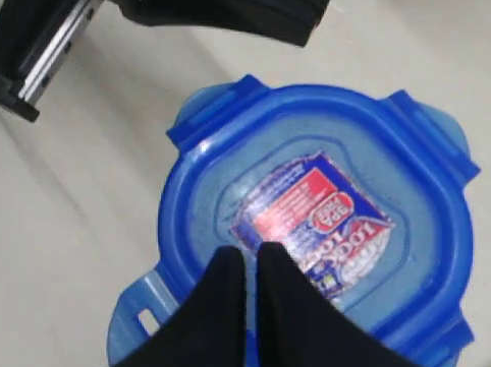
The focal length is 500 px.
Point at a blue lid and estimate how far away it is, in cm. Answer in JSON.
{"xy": [383, 175], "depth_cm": 13.9}
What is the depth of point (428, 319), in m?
0.130
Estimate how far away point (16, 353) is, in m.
0.302
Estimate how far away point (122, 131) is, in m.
0.327
